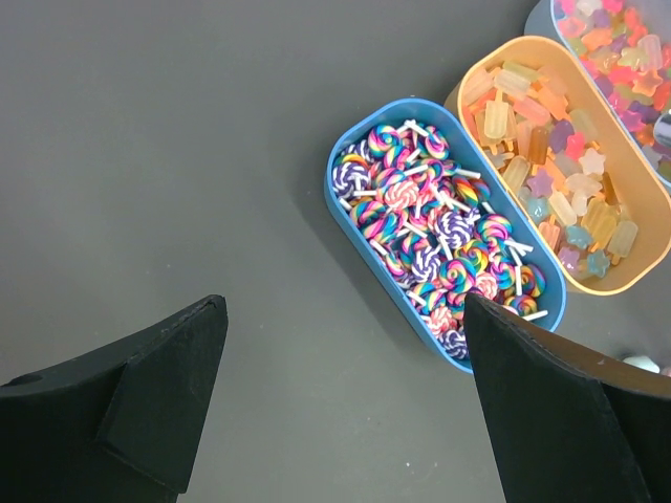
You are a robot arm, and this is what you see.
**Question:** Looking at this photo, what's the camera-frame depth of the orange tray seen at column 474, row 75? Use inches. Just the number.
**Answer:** 11.6

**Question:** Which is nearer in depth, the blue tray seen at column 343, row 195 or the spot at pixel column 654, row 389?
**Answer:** spot at pixel column 654, row 389

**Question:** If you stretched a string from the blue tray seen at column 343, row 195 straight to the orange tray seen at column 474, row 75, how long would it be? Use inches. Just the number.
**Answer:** 5.1

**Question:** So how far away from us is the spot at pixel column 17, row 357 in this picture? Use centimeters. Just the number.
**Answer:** 26.6

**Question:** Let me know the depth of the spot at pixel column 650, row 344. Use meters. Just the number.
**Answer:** 0.328

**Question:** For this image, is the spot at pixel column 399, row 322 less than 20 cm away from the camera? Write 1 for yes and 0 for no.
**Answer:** 0

